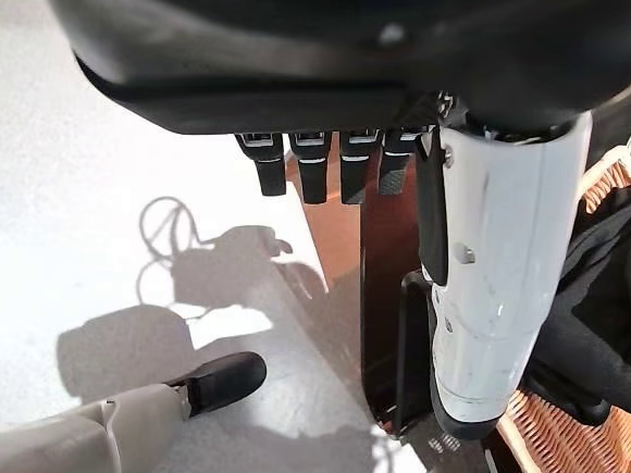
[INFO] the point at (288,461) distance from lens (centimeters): 49.9
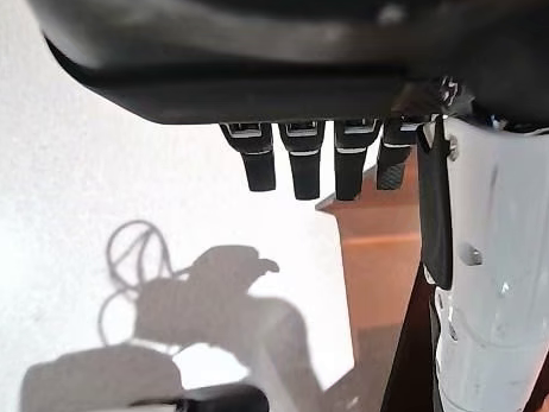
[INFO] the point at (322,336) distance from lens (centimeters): 53.3
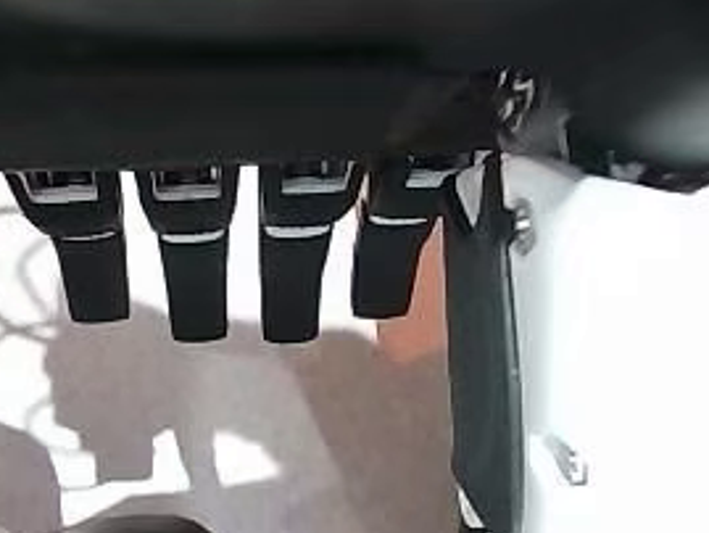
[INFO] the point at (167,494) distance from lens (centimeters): 49.4
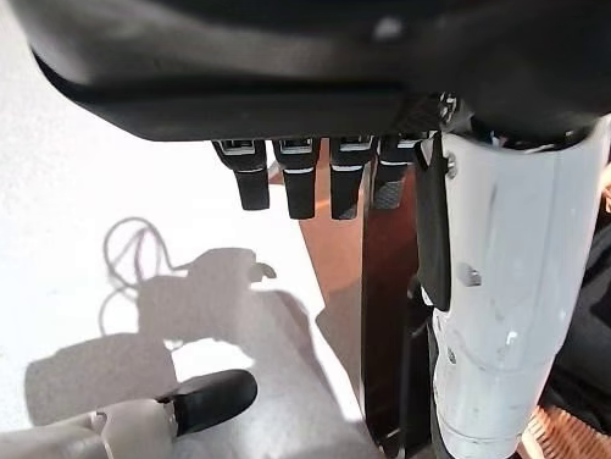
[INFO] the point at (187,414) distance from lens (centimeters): 44.4
